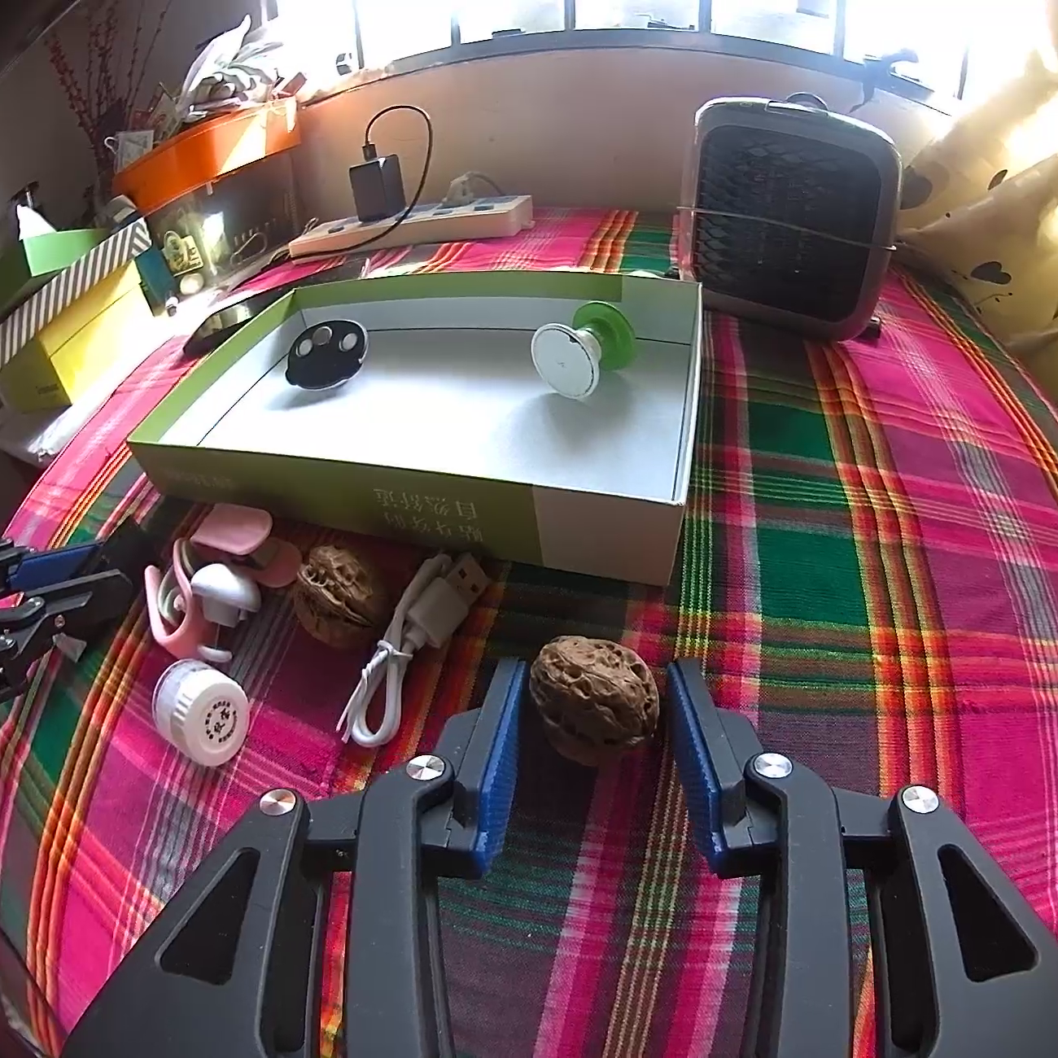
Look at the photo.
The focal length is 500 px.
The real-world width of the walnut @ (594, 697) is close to 1.1 inches.
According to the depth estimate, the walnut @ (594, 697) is 4.1 inches from the camera.
